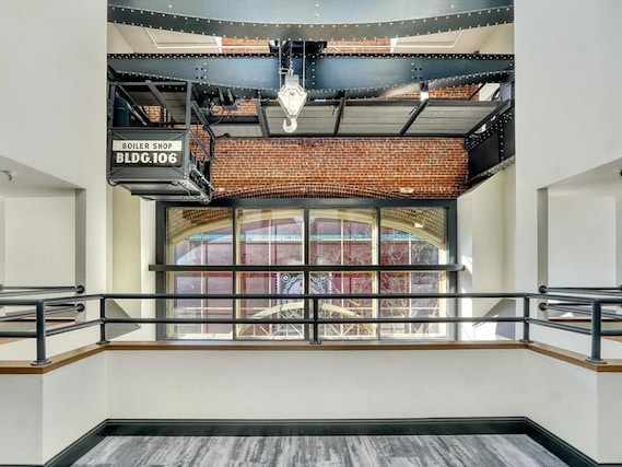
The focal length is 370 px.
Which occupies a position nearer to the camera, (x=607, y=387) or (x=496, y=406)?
(x=607, y=387)

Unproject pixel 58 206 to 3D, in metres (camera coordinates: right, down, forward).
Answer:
(-3.27, -0.35, 4.74)

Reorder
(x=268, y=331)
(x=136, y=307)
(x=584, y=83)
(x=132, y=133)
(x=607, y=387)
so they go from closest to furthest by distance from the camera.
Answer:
1. (x=607, y=387)
2. (x=584, y=83)
3. (x=132, y=133)
4. (x=136, y=307)
5. (x=268, y=331)

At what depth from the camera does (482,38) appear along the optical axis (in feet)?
18.8

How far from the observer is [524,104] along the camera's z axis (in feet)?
11.7

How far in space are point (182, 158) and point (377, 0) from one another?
249cm

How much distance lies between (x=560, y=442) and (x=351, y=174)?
179 inches

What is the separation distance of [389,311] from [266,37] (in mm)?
4766

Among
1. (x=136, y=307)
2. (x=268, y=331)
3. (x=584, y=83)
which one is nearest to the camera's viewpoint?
(x=584, y=83)

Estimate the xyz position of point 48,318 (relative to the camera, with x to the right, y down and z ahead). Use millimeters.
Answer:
(-3179, 1033, 4430)

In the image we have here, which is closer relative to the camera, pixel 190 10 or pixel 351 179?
pixel 190 10

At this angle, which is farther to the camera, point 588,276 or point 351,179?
point 351,179

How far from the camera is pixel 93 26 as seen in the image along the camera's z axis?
136 inches

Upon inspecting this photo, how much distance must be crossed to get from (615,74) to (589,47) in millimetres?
376

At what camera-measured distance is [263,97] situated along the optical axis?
436 cm

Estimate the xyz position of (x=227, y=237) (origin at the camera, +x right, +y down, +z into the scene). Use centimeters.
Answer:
(-143, 8, 633)

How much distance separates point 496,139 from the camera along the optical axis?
16.6 feet

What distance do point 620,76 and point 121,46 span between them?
19.9 feet

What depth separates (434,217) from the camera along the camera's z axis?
637cm

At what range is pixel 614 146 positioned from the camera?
2534 mm

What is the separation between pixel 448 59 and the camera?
13.8 feet

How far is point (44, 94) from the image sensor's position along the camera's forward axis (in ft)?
9.32

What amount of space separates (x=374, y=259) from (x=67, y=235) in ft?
15.0
